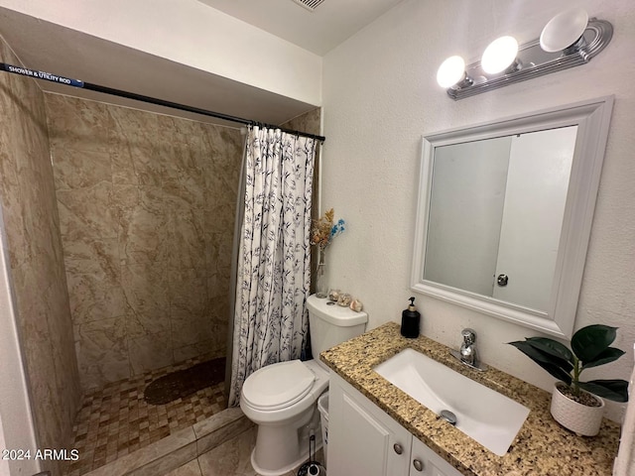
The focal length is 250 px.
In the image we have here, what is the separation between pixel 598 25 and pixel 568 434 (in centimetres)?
120

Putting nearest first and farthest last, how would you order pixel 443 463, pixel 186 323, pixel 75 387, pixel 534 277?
pixel 443 463 < pixel 534 277 < pixel 75 387 < pixel 186 323

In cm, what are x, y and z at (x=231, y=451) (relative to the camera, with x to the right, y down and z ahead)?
(-53, 133, 154)

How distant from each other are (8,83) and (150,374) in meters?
2.14

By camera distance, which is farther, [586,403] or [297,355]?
[297,355]

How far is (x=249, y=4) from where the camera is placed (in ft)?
4.04

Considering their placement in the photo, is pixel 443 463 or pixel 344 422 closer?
pixel 443 463

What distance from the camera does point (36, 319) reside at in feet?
3.89

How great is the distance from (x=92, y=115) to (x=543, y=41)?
2.55m

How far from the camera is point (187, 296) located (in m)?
2.28

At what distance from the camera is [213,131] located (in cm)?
224

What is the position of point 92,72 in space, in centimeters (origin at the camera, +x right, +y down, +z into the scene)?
(-123, -90, 135)

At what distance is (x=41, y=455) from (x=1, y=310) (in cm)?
74

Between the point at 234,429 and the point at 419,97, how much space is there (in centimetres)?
222

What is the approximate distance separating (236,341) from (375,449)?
101 centimetres

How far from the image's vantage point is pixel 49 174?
5.26 ft

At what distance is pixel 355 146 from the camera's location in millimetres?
1491

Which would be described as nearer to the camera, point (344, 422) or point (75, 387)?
point (344, 422)

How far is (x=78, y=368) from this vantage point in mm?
1877

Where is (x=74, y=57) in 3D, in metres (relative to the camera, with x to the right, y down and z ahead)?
(-1.18, -0.88, 1.20)

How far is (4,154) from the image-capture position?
1064 millimetres

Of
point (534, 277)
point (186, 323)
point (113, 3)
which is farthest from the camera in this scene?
point (186, 323)

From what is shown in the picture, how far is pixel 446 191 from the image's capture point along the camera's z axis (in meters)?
1.11
